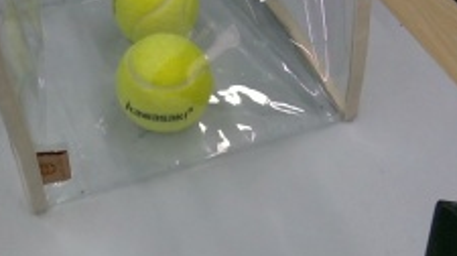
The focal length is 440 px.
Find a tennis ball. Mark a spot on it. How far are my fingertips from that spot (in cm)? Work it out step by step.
Where the fingertips would meet: pixel (204, 212), depth ~ 11.2 cm
Tennis ball: pixel (163, 70), depth ~ 28.2 cm
Ahead = object depth - fingertip depth = 28.2 - 11.2 = 17.0 cm
Right of the fingertips ~ -1.3 cm
Down from the fingertips ~ -8.1 cm
Straight-line distance = sqrt(ahead**2 + right**2 + down**2) = sqrt(17.0**2 + (-1.3)**2 + (-8.1)**2) = 18.9 cm
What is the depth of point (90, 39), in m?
0.373
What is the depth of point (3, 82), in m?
0.198
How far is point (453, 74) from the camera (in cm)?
40.0
